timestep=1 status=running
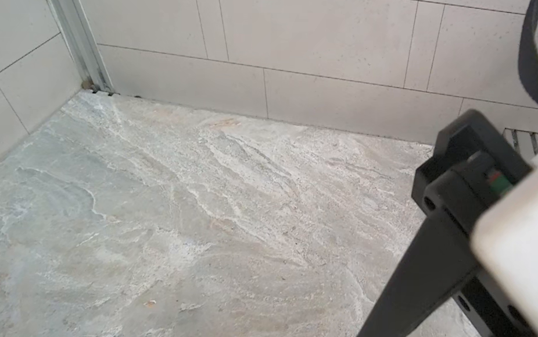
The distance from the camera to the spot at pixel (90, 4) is 74.7 centimetres.
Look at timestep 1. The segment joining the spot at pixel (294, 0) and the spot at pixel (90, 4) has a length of 34.3 centimetres.
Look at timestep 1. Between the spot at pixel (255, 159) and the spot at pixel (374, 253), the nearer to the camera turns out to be the spot at pixel (374, 253).
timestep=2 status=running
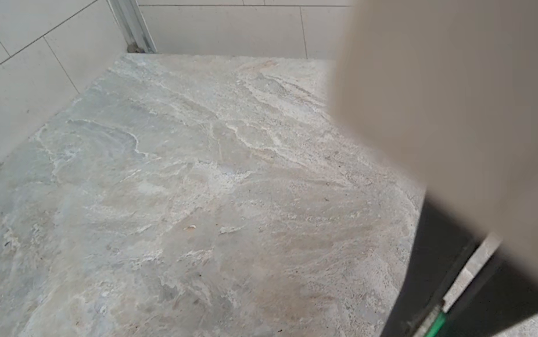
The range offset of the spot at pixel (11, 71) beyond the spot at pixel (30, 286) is 22.6 centimetres.
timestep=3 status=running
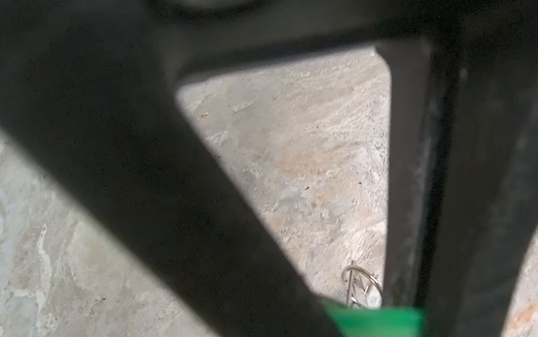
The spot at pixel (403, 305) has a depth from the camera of 5.5 centimetres.
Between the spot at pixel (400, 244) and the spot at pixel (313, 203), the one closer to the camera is the spot at pixel (400, 244).
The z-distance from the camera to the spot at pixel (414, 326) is 5.0 centimetres.
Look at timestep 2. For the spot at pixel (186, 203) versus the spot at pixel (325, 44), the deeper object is the spot at pixel (325, 44).
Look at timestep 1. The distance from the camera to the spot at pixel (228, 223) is 51.3 centimetres.
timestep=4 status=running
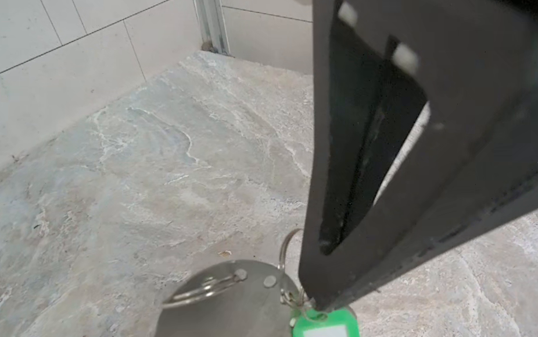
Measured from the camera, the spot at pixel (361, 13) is 7.5 centimetres away.
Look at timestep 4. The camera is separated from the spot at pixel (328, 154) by 9.6 centimetres.
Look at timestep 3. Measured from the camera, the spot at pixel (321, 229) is 25.9 centimetres away.
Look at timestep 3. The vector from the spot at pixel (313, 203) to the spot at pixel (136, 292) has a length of 14.7 centimetres.
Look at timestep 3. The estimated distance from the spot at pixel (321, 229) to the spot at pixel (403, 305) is 20.5 centimetres.
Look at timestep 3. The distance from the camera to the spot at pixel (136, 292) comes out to 30.7 centimetres.
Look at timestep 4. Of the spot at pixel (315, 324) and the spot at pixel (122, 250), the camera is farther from the spot at pixel (122, 250).
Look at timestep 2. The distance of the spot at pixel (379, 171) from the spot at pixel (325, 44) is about 33.5 centimetres.
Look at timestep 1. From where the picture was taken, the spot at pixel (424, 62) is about 60.3 centimetres away.
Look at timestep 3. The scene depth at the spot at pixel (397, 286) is 5.9 centimetres.
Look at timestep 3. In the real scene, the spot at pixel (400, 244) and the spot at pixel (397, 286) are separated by 0.6 centimetres, point to point.
